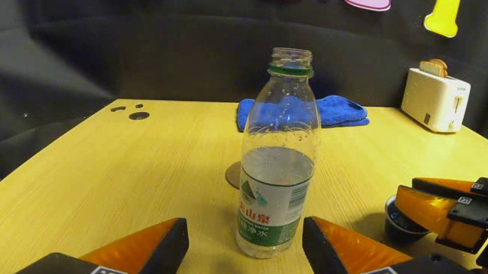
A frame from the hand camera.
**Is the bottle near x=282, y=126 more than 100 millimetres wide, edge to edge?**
No.

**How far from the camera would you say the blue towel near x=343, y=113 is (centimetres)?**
Roughly 56.5 centimetres.

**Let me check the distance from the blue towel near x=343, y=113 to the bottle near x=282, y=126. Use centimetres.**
The distance is about 46.3 centimetres.

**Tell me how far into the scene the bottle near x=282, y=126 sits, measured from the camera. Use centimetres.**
It's roughly 16.2 centimetres from the lens.

